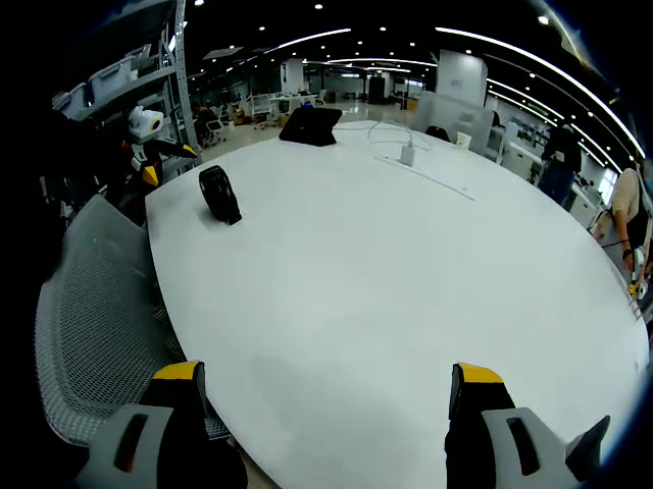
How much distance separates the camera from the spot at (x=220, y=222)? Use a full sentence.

Seen from the camera, the spot at (x=220, y=222) lies at a depth of 329 mm.

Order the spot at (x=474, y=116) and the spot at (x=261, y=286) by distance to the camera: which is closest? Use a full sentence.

Weighing the spot at (x=474, y=116) against the spot at (x=261, y=286) for camera distance, the nearer is the spot at (x=261, y=286).

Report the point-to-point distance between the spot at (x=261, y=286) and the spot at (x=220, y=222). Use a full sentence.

The spot at (x=261, y=286) and the spot at (x=220, y=222) sit about 169 mm from each other.

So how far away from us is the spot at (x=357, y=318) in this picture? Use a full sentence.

The camera sees the spot at (x=357, y=318) at a depth of 210 mm.

